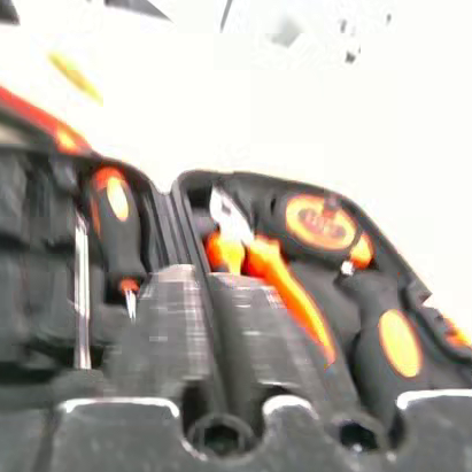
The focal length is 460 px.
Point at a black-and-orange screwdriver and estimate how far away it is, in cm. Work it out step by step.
Pixel: (116, 223)
Opposite edges: (102, 247), (139, 238)
Apparent size = √((139 - 102)² + (247 - 238)²) = 38 px
True size ≈ 2.0 cm
Distance = focal length × true size / apparent size = 460 × 2.0 / 38 = 24.2 cm
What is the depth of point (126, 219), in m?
0.24
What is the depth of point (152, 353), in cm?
7.6
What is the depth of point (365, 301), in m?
0.24
